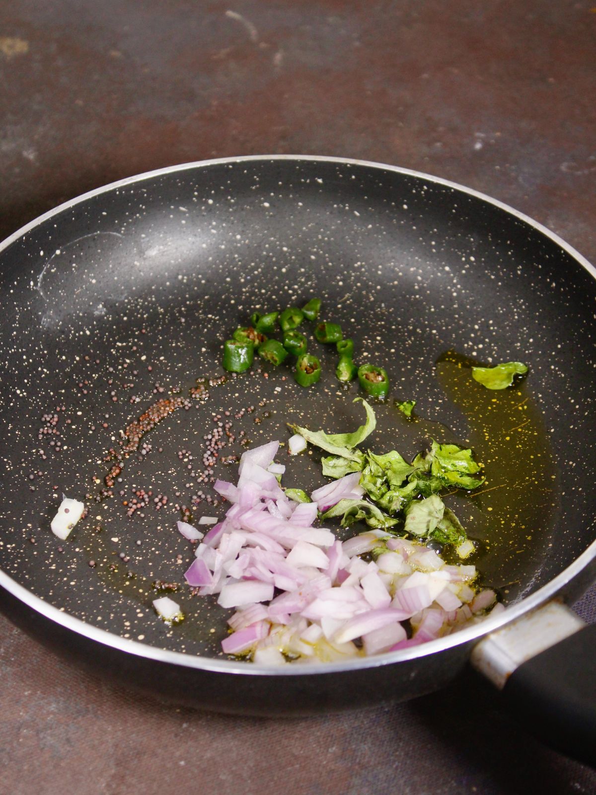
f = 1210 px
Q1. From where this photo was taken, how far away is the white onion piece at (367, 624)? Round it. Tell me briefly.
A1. Close to 38 centimeters.

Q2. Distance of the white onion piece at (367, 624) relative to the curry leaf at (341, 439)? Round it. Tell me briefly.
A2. Somewhere around 9 centimeters.

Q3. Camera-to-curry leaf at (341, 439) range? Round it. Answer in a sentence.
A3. That's 45 centimeters.

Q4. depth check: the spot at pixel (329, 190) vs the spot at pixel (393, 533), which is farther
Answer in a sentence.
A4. It's the spot at pixel (329, 190).

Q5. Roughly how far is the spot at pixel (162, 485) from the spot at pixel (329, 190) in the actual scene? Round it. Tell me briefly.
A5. About 16 centimeters.

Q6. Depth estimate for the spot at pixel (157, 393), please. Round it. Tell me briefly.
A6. Estimated at 47 centimeters.

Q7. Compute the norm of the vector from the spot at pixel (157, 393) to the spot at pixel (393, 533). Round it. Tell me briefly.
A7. About 11 centimeters apart.

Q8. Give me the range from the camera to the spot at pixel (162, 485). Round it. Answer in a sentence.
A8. The camera is 44 centimeters from the spot at pixel (162, 485).

